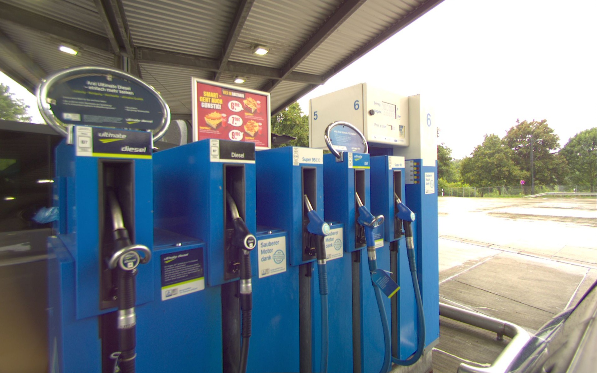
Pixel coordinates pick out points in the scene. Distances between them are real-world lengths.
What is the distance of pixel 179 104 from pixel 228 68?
0.53m

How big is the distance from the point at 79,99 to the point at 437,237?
49.6 ft

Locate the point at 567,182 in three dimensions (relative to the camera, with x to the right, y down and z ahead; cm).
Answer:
(4232, -11, 4784)

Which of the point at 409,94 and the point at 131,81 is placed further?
the point at 409,94

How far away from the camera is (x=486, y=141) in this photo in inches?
2038

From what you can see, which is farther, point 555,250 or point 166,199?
point 555,250

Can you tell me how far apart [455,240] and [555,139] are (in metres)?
54.1

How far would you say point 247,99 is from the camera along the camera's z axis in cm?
162

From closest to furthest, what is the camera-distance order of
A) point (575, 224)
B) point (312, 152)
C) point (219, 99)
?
point (219, 99) → point (312, 152) → point (575, 224)

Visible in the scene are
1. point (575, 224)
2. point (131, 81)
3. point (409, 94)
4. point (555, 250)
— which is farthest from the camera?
point (575, 224)

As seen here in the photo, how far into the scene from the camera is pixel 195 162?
3.18 meters

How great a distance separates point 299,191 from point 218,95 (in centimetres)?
81

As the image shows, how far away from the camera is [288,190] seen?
204 cm

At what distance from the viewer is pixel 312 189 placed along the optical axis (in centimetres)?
185

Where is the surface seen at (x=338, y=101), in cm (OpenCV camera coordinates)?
(30, -54, 212)

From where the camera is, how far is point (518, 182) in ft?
159

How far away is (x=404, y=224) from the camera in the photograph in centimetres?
1119

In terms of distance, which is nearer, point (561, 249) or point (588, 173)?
point (561, 249)

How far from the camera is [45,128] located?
6.37ft

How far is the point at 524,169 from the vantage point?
49.3m

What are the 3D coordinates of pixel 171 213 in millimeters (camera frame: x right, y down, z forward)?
(-943, 221, 2357)

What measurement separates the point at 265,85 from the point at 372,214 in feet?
45.9

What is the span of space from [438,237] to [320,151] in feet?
28.0
